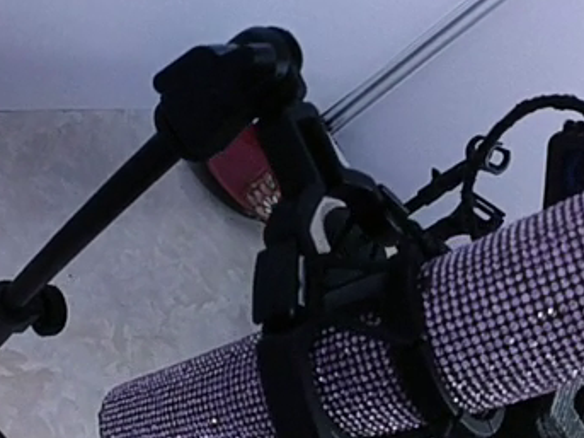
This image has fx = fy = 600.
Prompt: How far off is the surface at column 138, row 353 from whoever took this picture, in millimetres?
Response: 450

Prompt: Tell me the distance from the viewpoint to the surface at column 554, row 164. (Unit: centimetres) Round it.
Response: 23

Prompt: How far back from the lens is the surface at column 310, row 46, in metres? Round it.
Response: 0.72

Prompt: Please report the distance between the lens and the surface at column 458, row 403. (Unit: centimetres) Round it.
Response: 13

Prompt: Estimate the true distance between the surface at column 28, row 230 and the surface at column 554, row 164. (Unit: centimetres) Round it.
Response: 37

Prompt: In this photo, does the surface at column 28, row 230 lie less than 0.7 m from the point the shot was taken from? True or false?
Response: true

